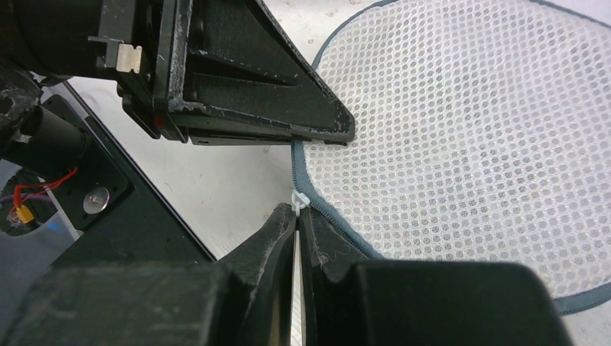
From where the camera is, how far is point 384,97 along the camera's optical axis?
6.07 inches

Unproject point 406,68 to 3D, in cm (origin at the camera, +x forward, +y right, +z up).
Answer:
(15.6, 5.2, 5.2)

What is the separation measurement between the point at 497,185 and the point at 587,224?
34 mm

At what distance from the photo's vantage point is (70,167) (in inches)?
13.46

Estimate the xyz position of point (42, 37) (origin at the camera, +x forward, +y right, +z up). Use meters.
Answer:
(0.123, -0.104, 0.054)

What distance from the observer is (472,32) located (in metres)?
0.155

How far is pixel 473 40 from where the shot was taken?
0.153 meters

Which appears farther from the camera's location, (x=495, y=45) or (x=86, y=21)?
(x=495, y=45)

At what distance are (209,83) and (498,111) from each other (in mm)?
131

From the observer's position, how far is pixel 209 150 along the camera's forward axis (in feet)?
1.096

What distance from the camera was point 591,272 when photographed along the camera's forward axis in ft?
0.375

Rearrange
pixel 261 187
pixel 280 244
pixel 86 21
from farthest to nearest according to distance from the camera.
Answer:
pixel 261 187 → pixel 86 21 → pixel 280 244

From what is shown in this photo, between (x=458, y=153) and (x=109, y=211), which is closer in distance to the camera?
(x=458, y=153)

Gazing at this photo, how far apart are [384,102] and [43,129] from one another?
33.6 centimetres

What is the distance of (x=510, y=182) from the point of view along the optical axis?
134 mm

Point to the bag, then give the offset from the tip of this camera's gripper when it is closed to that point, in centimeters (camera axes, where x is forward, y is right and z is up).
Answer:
[461, 145], offset (-0.6, 7.6, 3.1)

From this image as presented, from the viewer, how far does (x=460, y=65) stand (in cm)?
15.1

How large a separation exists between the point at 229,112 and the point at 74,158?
314 millimetres
